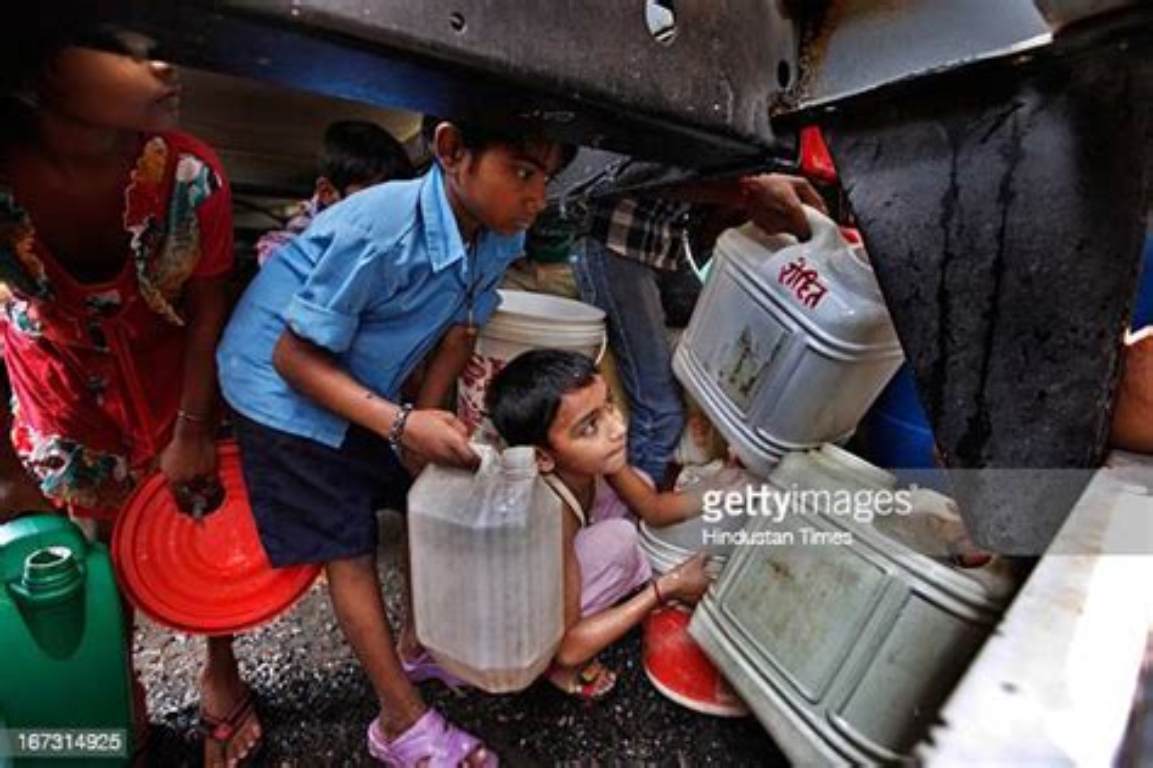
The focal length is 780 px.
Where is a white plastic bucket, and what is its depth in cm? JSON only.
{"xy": [524, 336], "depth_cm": 137.2}
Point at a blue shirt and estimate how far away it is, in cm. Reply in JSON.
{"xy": [361, 300], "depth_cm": 99.2}
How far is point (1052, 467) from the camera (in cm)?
70.3
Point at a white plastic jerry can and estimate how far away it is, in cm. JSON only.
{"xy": [786, 341], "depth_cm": 122.3}
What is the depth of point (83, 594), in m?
0.995
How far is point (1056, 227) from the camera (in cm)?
68.0
